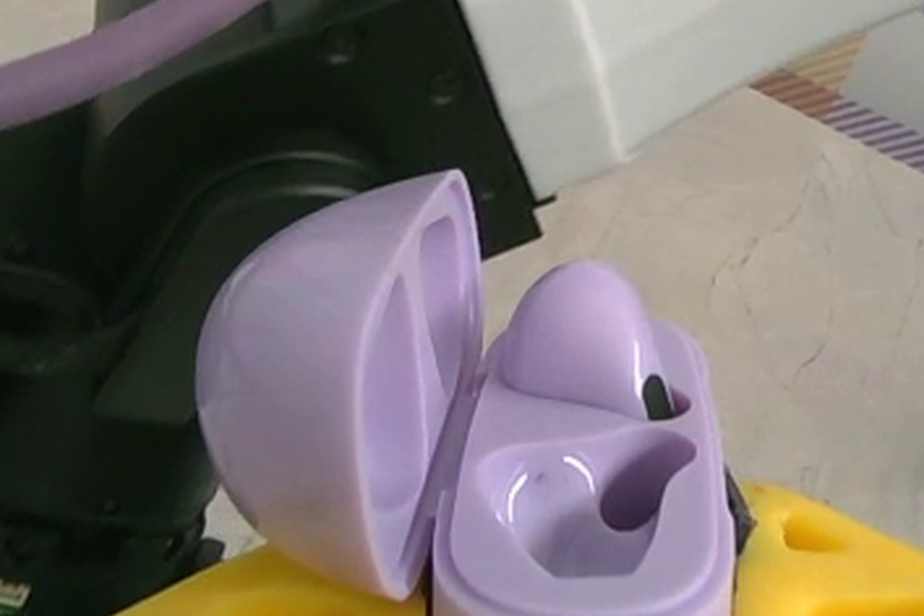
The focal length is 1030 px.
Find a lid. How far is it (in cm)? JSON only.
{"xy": [340, 343], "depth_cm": 6.3}
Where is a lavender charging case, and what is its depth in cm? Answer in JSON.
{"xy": [379, 447], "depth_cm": 6.6}
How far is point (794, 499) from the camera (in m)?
0.08
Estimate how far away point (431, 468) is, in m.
0.07
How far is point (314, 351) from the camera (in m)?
0.06
